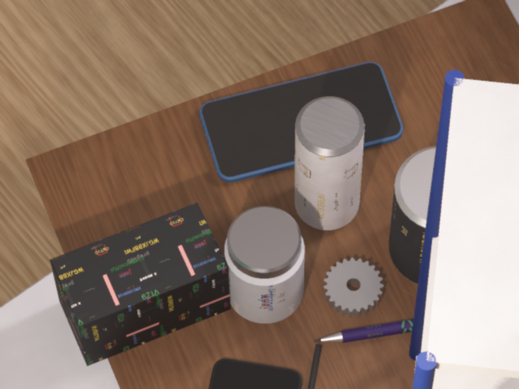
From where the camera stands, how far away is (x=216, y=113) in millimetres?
1755

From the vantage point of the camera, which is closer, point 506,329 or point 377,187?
point 506,329

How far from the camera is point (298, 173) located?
165.4cm

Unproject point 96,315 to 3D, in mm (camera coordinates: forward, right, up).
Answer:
(1594, -124, -92)

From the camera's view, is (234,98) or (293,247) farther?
(234,98)

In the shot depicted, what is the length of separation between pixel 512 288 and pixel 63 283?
48.9 cm

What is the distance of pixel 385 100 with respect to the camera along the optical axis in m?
1.759

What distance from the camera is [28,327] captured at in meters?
1.678

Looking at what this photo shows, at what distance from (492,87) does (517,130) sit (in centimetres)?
3.3

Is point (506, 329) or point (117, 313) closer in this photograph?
point (506, 329)

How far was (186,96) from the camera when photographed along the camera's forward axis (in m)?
2.714

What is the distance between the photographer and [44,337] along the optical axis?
1.674 meters

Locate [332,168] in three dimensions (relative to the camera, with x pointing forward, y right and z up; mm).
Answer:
(1613, 56, 20)

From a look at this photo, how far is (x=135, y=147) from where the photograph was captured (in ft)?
5.744

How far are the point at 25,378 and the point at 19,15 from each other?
118.7cm

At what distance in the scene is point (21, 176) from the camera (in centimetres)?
266.2

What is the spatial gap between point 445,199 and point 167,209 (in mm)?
514

